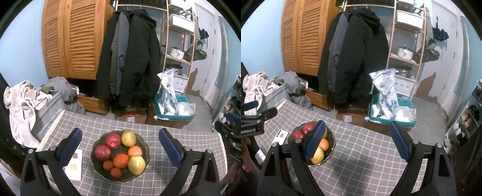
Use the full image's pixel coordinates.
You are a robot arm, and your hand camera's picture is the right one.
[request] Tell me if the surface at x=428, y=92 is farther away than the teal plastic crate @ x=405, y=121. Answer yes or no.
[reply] yes
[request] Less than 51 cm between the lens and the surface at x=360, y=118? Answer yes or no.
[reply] no
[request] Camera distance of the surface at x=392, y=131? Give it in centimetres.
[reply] Maybe 10.1 cm.
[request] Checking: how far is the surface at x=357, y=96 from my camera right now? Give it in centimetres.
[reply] Close to 77.2 cm.
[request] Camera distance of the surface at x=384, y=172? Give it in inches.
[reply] It's about 11.8 in away.
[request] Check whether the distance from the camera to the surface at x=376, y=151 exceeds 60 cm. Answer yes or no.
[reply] no
